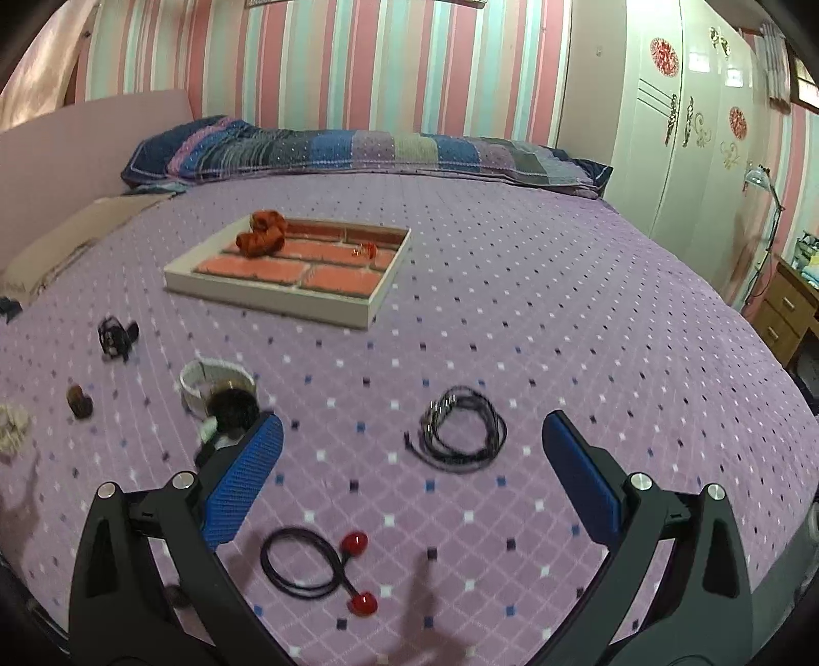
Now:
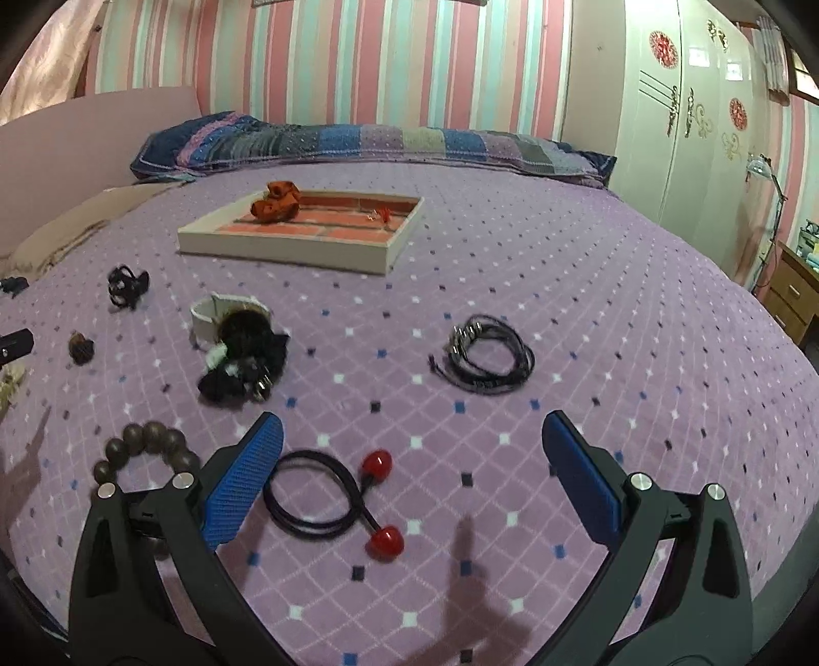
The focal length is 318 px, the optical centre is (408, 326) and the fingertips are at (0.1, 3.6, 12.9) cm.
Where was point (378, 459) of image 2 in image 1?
[355, 539]
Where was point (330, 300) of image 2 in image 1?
[313, 363]
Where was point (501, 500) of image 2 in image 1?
[461, 570]
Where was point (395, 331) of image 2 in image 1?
[374, 402]
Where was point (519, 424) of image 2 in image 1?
[484, 501]
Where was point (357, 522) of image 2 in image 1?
[339, 587]
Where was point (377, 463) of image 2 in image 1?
[355, 543]
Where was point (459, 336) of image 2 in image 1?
[434, 412]
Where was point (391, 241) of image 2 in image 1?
[374, 293]
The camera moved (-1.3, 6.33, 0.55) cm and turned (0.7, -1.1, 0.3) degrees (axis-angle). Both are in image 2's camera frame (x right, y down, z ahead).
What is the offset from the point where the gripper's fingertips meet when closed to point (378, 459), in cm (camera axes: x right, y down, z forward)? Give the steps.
Match in image 1: (355, 539)
Lens distortion: too large to triangulate
Estimated depth ≈ 15.1 cm
Right of the camera ≈ -1.6 cm
Down from the camera ≈ 6.8 cm
Offset = (right, down, depth) - fingertips = (-1.6, 6.8, 15.1) - (0.1, 3.6, 12.9) = (-1.7, 3.2, 2.2) cm
Between the fingers? no
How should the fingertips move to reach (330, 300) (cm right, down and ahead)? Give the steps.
Match in image 1: (313, 363)
Lens distortion: small
With the camera's turn undone = (313, 363) rotated by (-0.7, 1.1, -0.3) degrees = (320, 367)
Shift in y = 367 - 300 = 67 px
Pixels from centre = 367 - 326 = 41 px
Depth = (focal length * move down - pixels from centre * move ahead) / shift = (318 * 6.33 - 41 * 0.55) / 67 = (2012.94 - 22.55) / 67 = 1990.39 / 67 = 29.7 cm
Right of the camera ≈ -7.5 cm
Down from the camera ≈ -2.5 cm
Offset = (right, down, depth) - fingertips = (-7.5, -2.5, 29.7) - (0.1, 3.6, 12.9) = (-7.6, -6.1, 16.8) cm
Between the fingers? no
